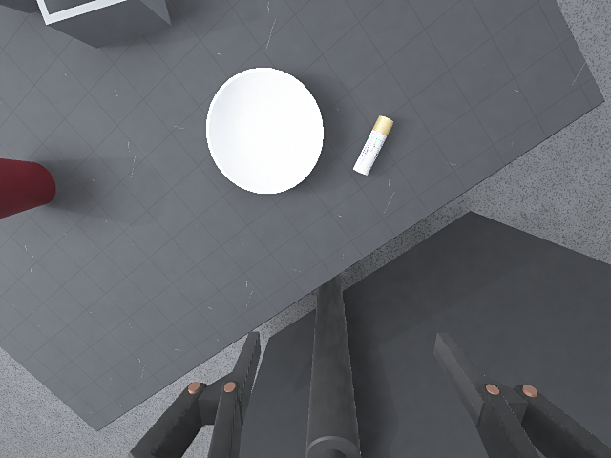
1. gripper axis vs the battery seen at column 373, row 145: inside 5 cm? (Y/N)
N
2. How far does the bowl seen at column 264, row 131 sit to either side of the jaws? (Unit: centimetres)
Best guess: 7.7 cm to the left.
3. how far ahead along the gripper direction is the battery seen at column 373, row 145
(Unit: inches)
7.7 in more.
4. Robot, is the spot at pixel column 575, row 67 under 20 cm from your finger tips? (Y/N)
N
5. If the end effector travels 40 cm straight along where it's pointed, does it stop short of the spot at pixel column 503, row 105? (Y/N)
N
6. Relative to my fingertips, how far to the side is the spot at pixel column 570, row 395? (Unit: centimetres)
It's 32.9 cm to the right.
